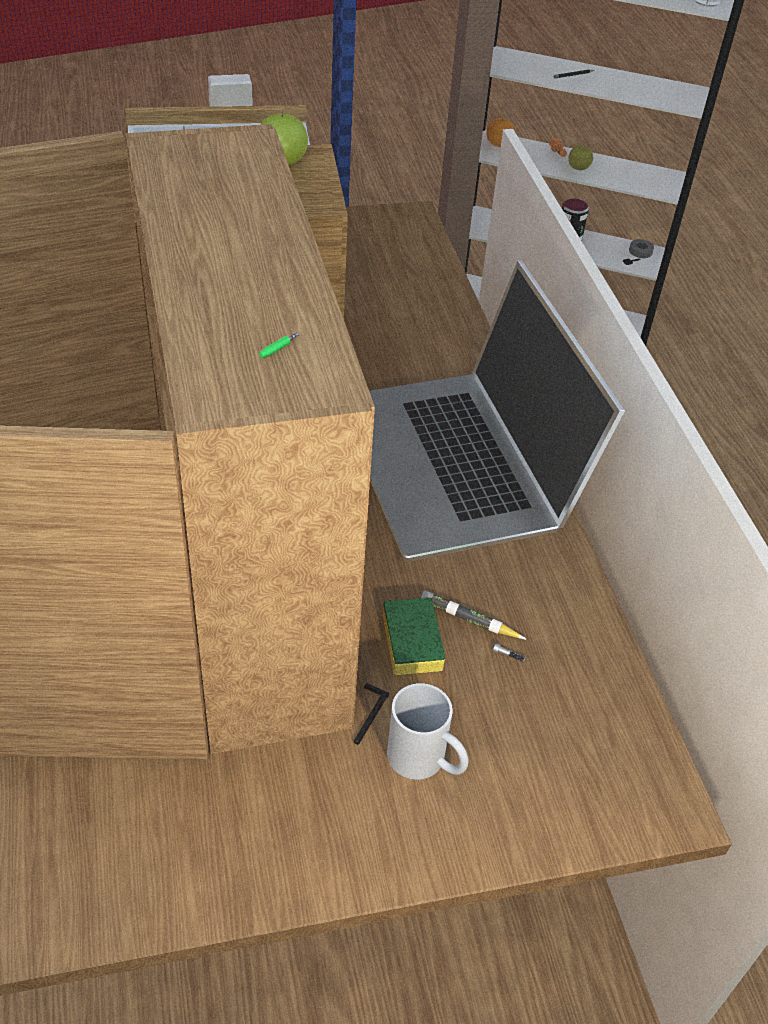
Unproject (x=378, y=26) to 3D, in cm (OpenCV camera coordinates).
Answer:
(-2.3, -203.8, 463.8)

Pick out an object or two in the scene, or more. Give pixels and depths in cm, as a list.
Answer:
- laptop [493,436]: 170.5 cm
- mug [422,747]: 124.9 cm

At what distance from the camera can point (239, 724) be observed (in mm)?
1277

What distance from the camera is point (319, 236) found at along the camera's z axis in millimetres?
1579

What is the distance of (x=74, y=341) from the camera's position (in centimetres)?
145.0

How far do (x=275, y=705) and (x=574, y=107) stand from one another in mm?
3555

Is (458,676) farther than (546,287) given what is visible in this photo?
No

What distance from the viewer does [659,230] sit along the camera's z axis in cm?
365.3

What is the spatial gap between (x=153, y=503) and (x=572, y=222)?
2.335 metres

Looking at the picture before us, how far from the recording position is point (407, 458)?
1660 millimetres

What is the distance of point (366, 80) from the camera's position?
428.7 centimetres

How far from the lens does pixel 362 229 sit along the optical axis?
6.918 feet

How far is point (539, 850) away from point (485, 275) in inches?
55.67

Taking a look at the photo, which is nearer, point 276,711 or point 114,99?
point 276,711

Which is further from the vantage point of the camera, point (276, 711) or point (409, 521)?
point (409, 521)

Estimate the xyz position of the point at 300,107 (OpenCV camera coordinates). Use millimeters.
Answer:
(-137, -665, 1817)

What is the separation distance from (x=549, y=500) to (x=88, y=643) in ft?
2.398

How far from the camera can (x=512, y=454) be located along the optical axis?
1.679 meters
